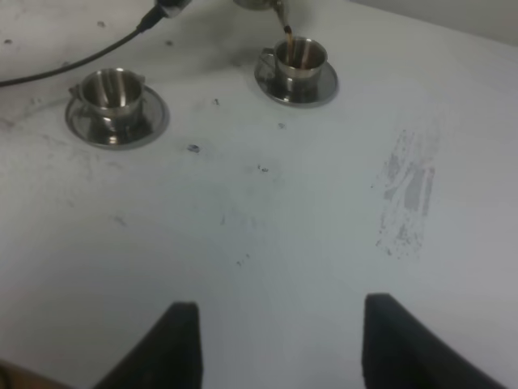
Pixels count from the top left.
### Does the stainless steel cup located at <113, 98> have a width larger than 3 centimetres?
Yes.

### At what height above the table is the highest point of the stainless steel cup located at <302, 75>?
3.7 centimetres.

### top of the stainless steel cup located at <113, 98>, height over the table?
4.0 centimetres.

